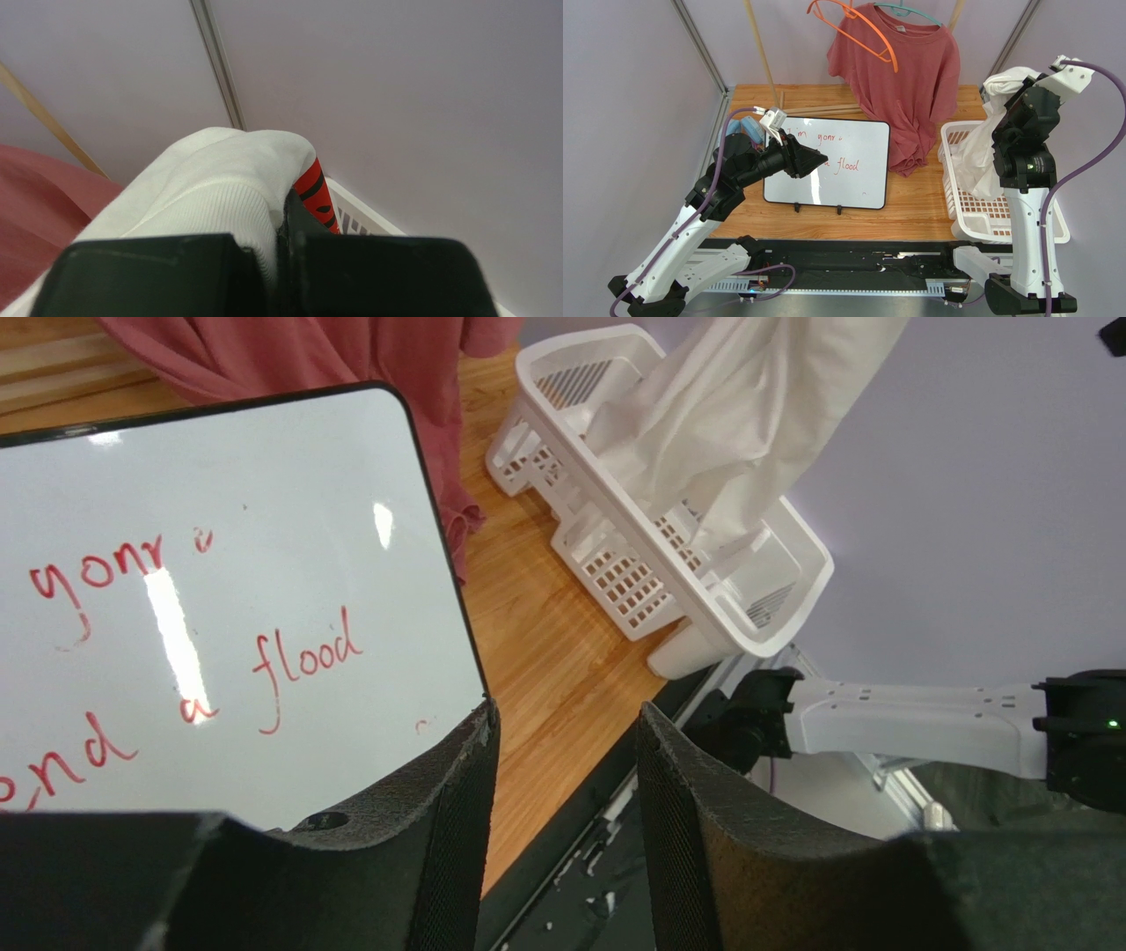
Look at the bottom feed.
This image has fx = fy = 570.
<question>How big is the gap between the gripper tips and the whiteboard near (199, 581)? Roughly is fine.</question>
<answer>around 27 centimetres</answer>
